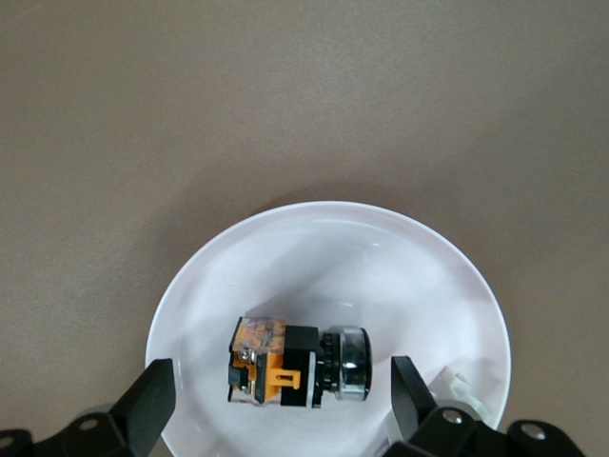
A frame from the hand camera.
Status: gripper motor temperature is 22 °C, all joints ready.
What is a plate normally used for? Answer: Serving or holding food.
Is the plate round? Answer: Yes, it's round.
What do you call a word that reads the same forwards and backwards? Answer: A word that reads the same both ways is called a palindrome.
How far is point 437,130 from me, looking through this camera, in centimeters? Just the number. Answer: 18.3
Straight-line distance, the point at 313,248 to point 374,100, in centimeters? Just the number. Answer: 7.9
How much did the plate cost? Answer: Can't tell from the photo.
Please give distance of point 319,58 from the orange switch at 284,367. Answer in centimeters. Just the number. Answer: 14.7
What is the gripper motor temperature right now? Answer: The gripper motor temperature is 22 °C.
